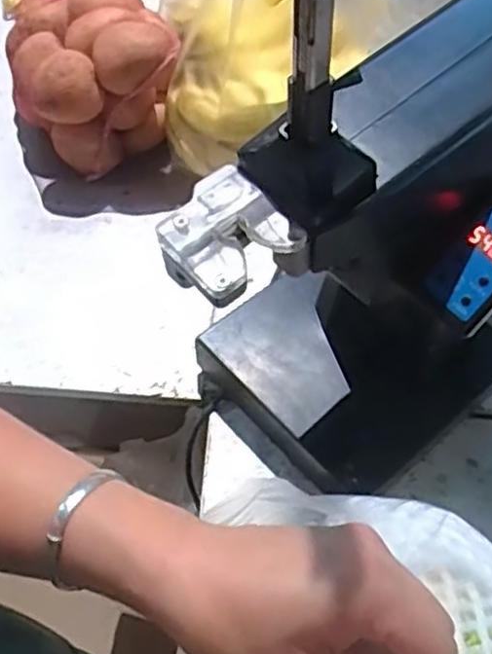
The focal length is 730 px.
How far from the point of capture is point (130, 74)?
27.19 inches

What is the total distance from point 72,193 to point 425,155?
520 millimetres

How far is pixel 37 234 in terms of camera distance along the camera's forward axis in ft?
2.609

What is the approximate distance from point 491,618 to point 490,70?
284mm

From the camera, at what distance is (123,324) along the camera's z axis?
734 mm

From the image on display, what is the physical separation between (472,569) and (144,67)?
530mm

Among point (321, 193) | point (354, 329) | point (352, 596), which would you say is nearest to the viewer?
point (352, 596)

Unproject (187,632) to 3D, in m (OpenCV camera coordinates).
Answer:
(-0.022, 0.114, 0.269)

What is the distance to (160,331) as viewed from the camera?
728mm

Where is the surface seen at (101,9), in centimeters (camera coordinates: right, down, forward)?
(-14.3, -31.5, 72.9)

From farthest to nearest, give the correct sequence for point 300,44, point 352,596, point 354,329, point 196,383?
1. point 196,383
2. point 354,329
3. point 300,44
4. point 352,596

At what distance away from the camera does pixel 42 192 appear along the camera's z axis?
816 mm

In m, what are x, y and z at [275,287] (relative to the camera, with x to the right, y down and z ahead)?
(0.027, -0.037, 0.681)

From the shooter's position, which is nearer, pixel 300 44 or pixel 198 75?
pixel 300 44

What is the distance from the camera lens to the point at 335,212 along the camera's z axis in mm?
360

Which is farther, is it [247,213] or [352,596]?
[247,213]

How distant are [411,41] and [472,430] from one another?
0.373 m

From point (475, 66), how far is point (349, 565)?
0.281 metres

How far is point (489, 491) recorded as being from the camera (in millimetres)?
635

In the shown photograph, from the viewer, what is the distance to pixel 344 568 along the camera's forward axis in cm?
25.8

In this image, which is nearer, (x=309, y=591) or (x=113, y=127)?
(x=309, y=591)

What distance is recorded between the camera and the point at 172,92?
756 millimetres

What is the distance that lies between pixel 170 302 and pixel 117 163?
17.3 centimetres
